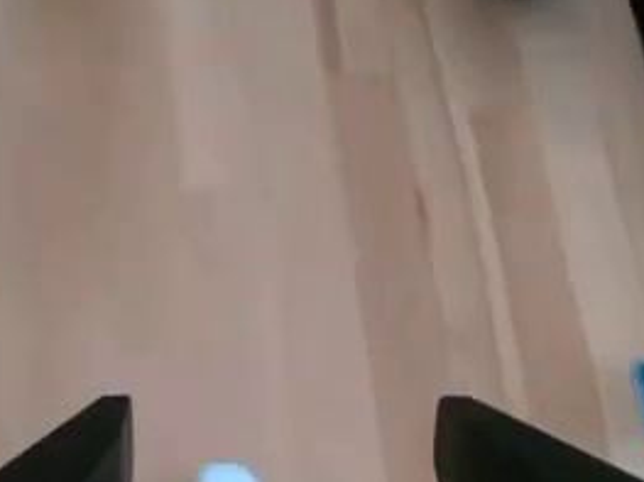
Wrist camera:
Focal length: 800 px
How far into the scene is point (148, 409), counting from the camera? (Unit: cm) ~39.9 centimetres
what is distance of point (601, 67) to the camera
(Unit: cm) ~58.8 centimetres
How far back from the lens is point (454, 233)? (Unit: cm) ~50.0 centimetres
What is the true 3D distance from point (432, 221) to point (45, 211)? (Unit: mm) ~230 millimetres
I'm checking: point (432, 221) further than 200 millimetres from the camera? yes
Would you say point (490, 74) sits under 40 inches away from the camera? yes
